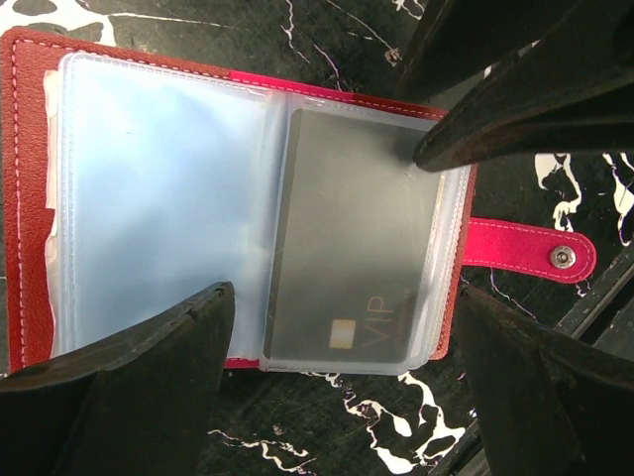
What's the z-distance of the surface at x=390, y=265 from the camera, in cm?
15.2 centimeters
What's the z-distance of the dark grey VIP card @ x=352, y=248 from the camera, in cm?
14.7 centimeters
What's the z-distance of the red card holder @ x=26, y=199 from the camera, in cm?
12.4 centimeters
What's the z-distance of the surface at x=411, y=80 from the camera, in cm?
12.6 centimeters
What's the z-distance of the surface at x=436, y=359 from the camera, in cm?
18.0 centimeters
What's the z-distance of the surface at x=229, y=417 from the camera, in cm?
16.8 centimeters
